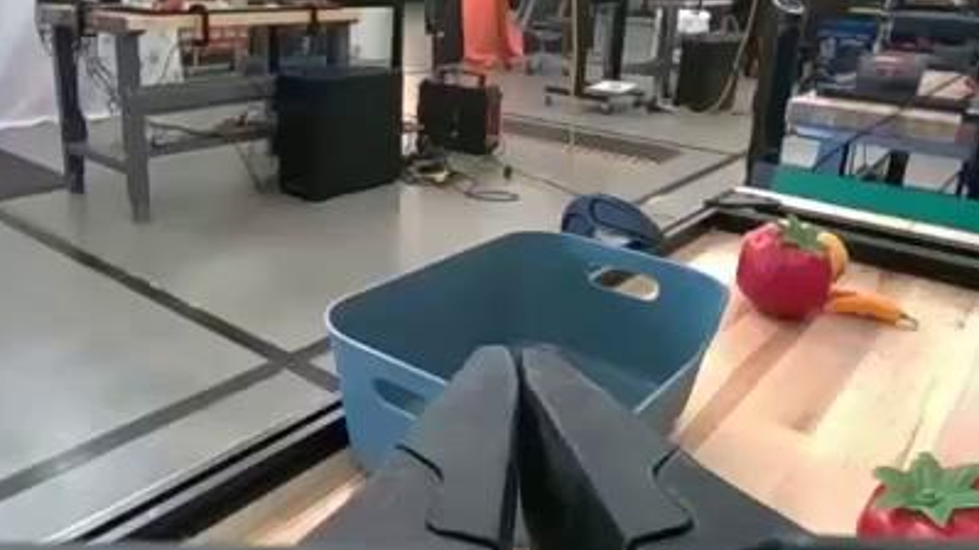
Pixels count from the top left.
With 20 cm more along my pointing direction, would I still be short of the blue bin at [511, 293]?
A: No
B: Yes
B
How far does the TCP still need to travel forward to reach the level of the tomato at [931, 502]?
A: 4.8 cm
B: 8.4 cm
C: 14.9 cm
C
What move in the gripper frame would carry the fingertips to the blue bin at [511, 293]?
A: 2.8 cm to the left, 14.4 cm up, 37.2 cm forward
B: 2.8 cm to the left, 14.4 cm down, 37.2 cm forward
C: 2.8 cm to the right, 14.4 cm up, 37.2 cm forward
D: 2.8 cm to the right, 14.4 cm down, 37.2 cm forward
D
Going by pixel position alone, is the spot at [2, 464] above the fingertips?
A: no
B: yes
A
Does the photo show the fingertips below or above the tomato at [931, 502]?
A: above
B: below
A
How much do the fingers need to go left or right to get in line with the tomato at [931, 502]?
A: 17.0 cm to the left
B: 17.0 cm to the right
B
